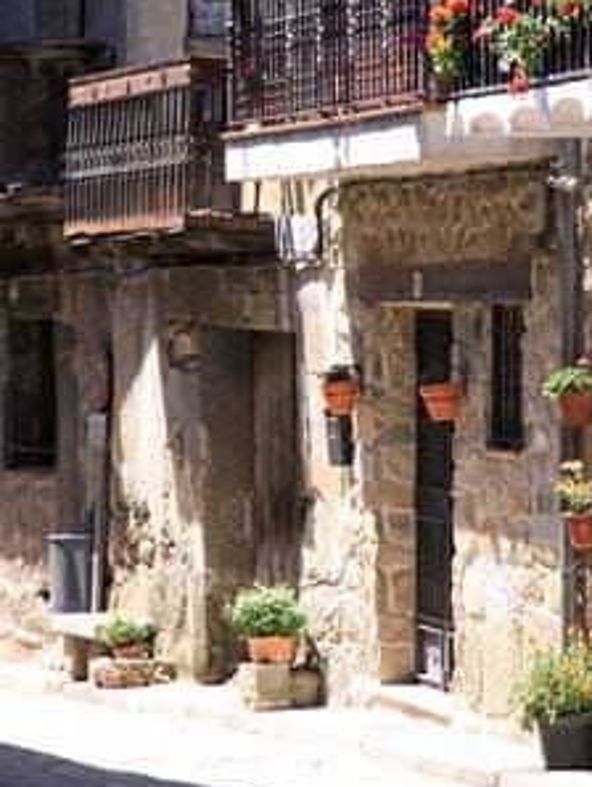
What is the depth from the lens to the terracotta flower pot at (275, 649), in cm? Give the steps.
Edges: (246, 647), (297, 646)
Actual span parallel to the image plane ≈ 32.2 cm
Span in pixels = √((297 - 246)² + (647 - 646)²) = 51 px
Focal length ≈ 3600 px
Depth = focal length · actual span / span in pixels = 3600 · 32.2 / 51 = 2272.9 cm
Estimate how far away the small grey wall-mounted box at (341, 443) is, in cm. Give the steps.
Edges: (338, 415), (341, 467)
Actual span parallel to the image plane ≈ 32.9 cm
Span in pixels = √((341 - 338)² + (467 - 415)²) = 52 px
Depth = focal length · actual span / span in pixels = 3600 · 32.9 / 52 = 2277.7 cm
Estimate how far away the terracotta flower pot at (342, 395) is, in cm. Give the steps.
Edges: (340, 379), (340, 416)
Actual span parallel to the image plane ≈ 22.8 cm
Span in pixels = 416 - 379 = 37 px
Depth = focal length · actual span / span in pixels = 3600 · 22.8 / 37 = 2218.4 cm
